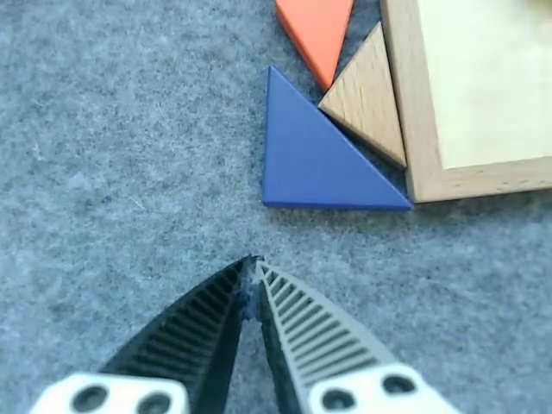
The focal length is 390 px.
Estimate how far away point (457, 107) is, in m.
0.12
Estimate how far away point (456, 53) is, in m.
0.12
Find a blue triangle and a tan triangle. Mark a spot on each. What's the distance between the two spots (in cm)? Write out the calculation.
Blue triangle: at (315, 170), depth ≈ 12.0 cm
Tan triangle: at (359, 101), depth ≈ 12.0 cm
Difference across the image ≈ 2.5 cm
Depth difference = 12.0 − 12.0 = 0.0 cm
Total distance = √(difference across the image² + depth difference²) = √(2.5² + 0.0²) = 2.5 cm
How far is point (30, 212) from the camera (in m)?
0.14
